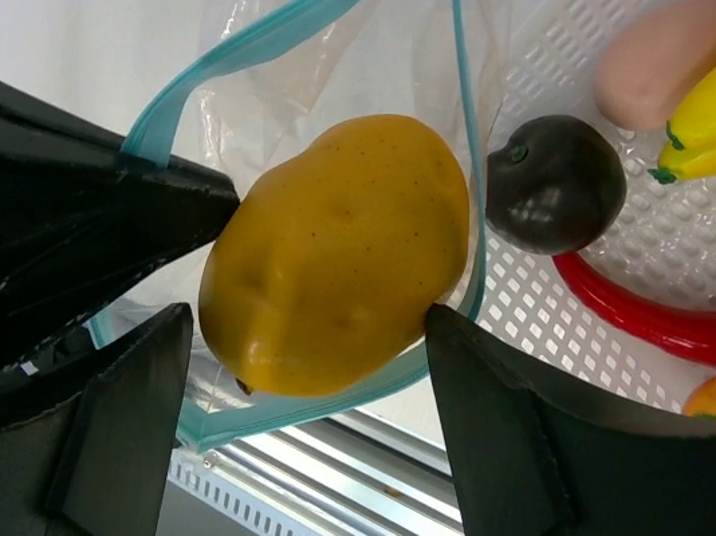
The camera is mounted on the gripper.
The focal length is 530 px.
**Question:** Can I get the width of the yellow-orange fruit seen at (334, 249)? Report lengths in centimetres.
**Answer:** 8.4 centimetres

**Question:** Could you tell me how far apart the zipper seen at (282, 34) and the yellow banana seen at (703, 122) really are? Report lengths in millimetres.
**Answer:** 158 millimetres

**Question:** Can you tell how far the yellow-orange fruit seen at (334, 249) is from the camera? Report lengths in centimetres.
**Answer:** 12.8 centimetres

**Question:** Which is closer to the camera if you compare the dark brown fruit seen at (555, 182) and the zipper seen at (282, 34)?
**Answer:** the zipper

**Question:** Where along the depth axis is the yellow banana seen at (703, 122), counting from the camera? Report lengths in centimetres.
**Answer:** 18.6 centimetres

